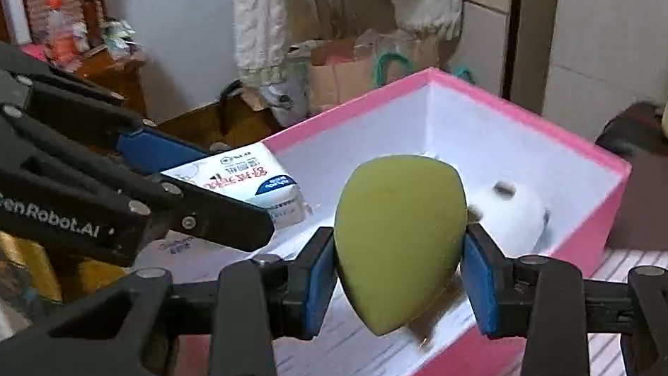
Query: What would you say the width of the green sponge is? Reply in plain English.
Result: I'd put it at 31 mm.
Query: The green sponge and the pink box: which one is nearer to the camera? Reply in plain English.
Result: the green sponge
